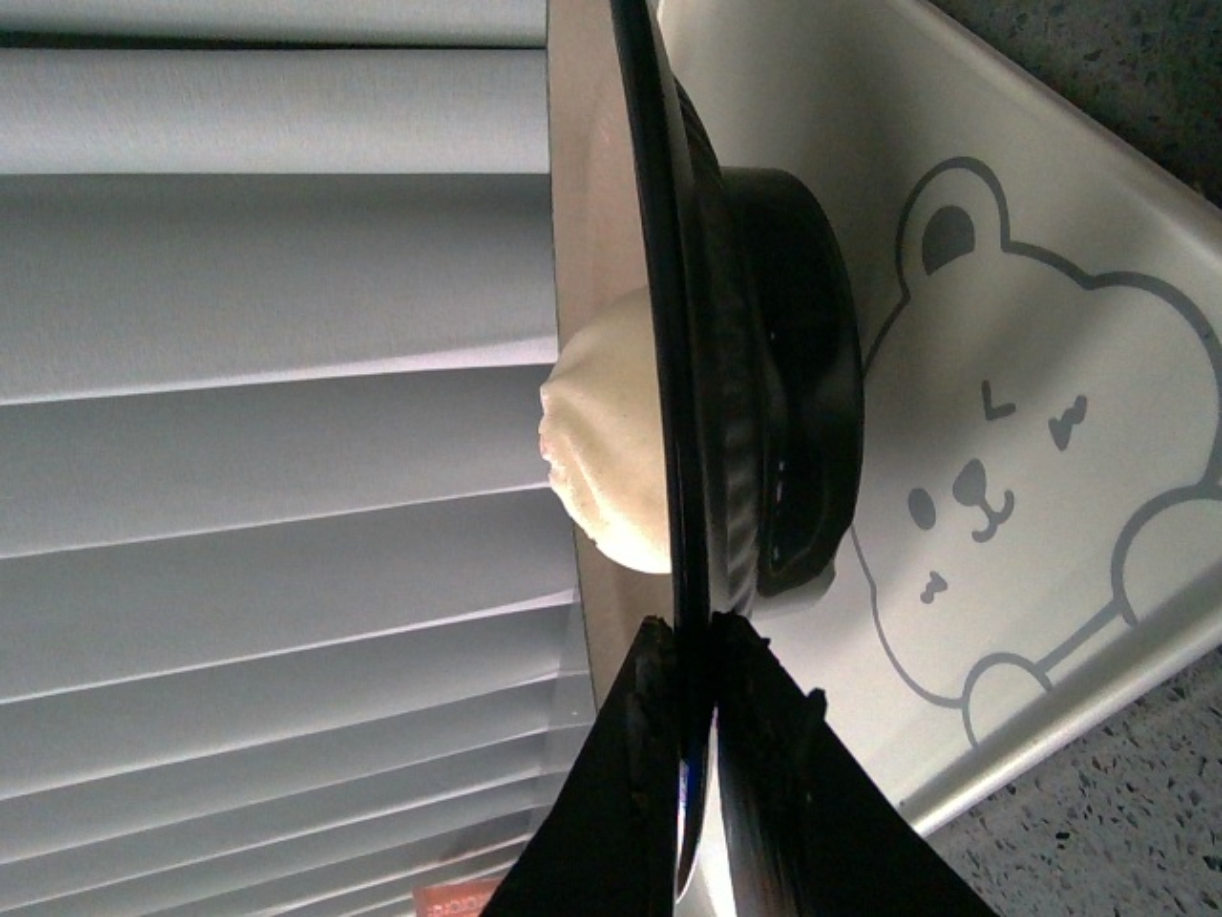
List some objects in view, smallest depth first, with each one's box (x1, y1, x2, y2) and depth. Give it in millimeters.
1. white bear tray: [663, 0, 1222, 831], 143 mm
2. cream shell-shaped object: [540, 288, 670, 573], 159 mm
3. white window blind: [0, 0, 594, 917], 536 mm

